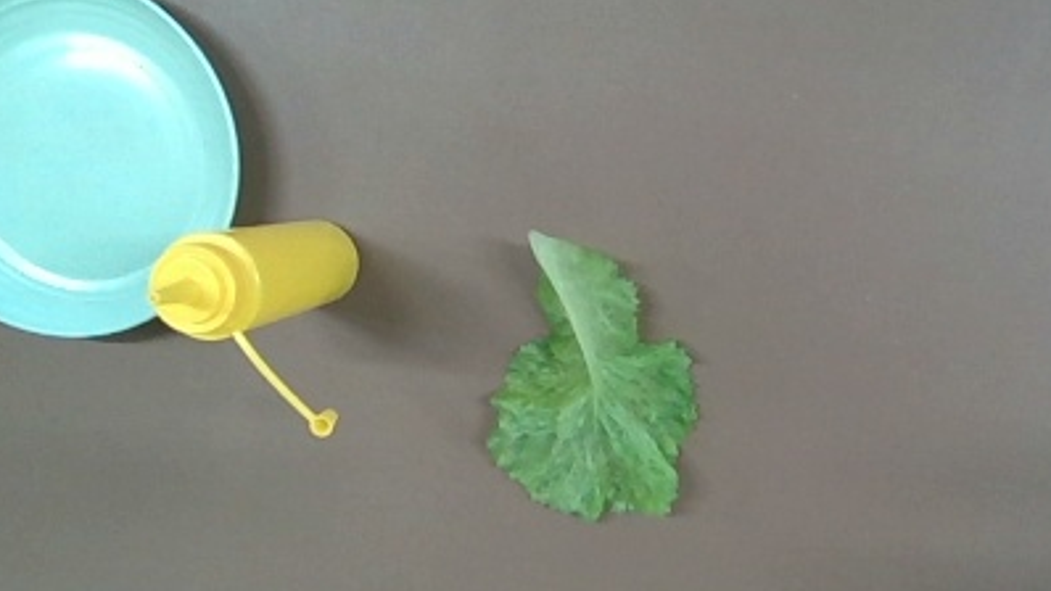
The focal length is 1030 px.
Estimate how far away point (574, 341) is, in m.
0.57
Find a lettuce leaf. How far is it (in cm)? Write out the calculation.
Location: (592, 389)
Opposite edges: (570, 514), (625, 272)
Size in pixels = sqrt((625 - 570)^2 + (514 - 272)^2) = 248 px
True size: about 14.4 cm
Distance from the camera = focal length * true size / size in pixels = 1030 * 14.4 / 248 = 59.8 cm
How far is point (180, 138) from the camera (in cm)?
56.0
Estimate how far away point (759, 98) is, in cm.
55.7
